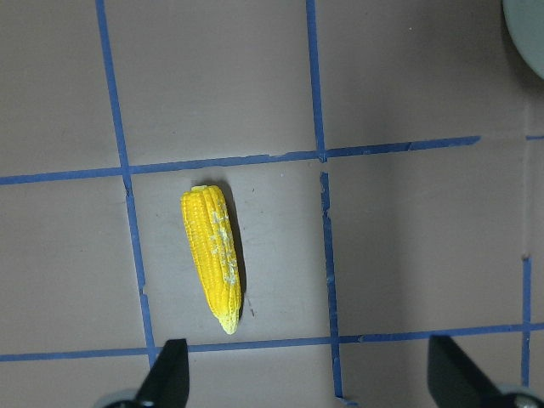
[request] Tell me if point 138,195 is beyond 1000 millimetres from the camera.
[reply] no
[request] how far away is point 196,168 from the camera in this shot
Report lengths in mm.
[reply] 476 millimetres
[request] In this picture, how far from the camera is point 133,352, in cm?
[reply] 52 centimetres
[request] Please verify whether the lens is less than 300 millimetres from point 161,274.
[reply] no
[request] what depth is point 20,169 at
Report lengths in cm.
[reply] 48 centimetres
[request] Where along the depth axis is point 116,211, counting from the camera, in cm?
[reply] 49 centimetres
